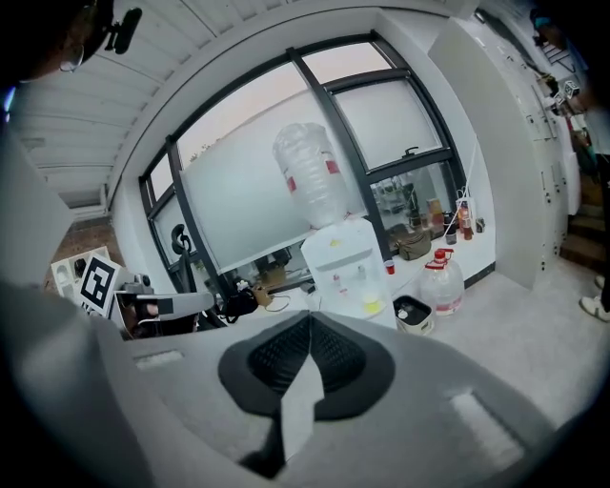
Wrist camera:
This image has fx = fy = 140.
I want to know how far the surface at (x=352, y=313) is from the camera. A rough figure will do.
The distance from the camera to the surface at (x=352, y=313) comes out to 64 centimetres.

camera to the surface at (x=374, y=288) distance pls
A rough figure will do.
In this image, the depth of the surface at (x=374, y=288) is roughly 60 centimetres.

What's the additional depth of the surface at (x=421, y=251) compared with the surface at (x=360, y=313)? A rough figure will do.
Subtracting the depth of the surface at (x=360, y=313) from that of the surface at (x=421, y=251) gives 26 centimetres.

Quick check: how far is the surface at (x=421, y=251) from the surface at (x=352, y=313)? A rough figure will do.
From the surface at (x=421, y=251) to the surface at (x=352, y=313) it is 70 centimetres.

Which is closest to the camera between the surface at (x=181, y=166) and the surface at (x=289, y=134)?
In this photo, of the surface at (x=181, y=166) and the surface at (x=289, y=134), the one closer to the camera is the surface at (x=289, y=134).

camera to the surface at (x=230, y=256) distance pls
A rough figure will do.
In camera coordinates, the surface at (x=230, y=256) has a depth of 139 centimetres.

